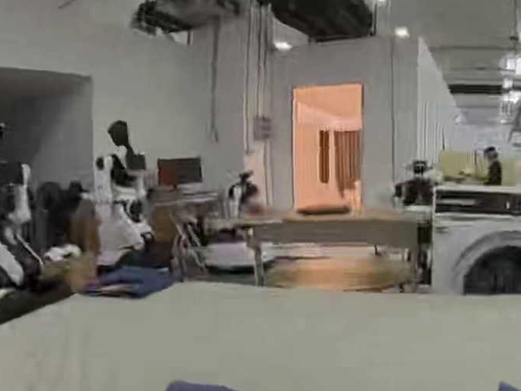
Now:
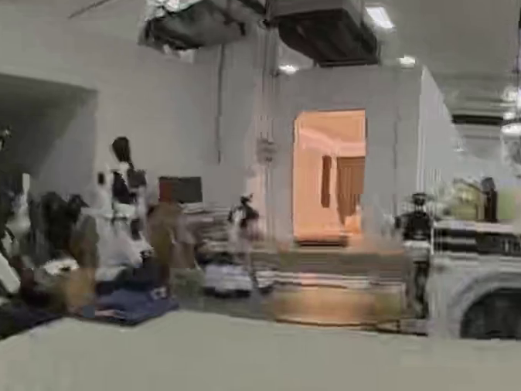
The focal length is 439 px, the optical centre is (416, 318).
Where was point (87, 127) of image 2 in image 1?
[83, 114]
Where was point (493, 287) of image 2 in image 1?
[495, 246]
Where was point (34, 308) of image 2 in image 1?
[39, 295]
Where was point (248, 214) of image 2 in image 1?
[248, 190]
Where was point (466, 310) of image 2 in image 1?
[468, 269]
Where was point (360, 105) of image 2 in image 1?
[356, 78]
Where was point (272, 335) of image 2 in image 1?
[276, 301]
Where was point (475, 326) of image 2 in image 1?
[477, 284]
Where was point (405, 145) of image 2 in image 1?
[403, 116]
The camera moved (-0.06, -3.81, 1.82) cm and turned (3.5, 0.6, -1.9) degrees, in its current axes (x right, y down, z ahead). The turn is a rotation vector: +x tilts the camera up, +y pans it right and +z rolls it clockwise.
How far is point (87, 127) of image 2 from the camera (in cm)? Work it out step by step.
Same point in image 1: (83, 114)
Lens distortion: too large to triangulate
Depth by eye ≈ 381.0 cm
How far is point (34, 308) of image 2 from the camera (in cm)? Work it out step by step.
Same point in image 1: (39, 295)
Lens distortion: too large to triangulate
Depth by eye ≈ 216.4 cm
